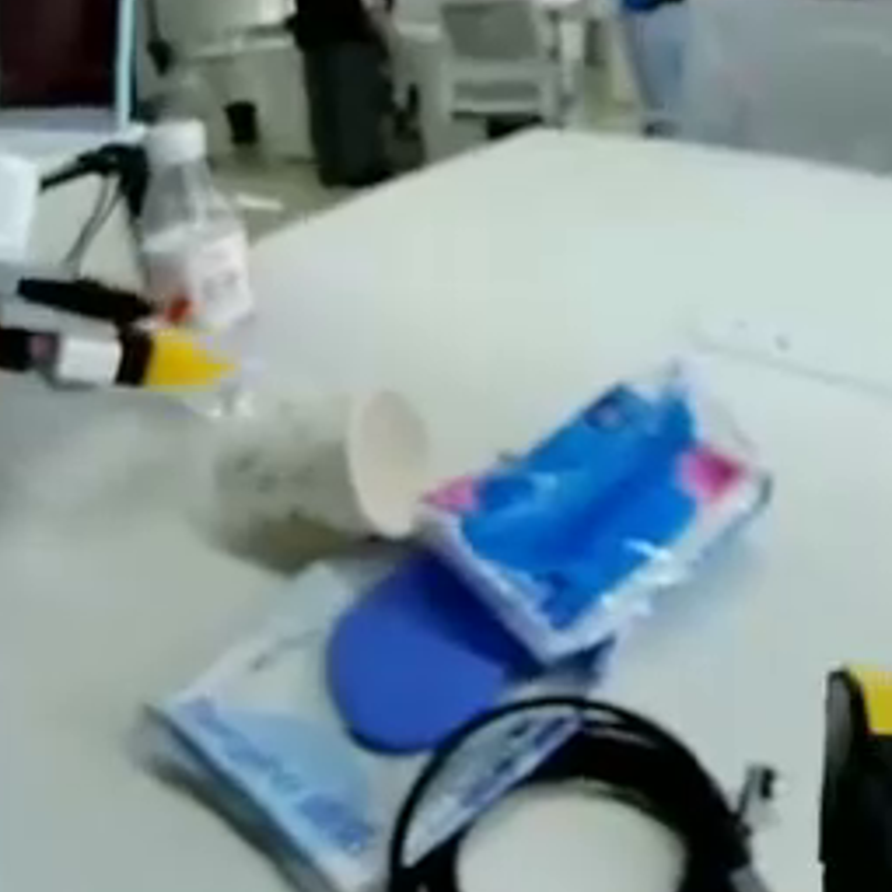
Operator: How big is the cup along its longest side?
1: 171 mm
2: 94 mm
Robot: 2
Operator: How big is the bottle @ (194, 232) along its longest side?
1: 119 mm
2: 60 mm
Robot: 1
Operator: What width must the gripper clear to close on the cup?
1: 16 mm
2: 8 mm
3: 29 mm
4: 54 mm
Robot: 4
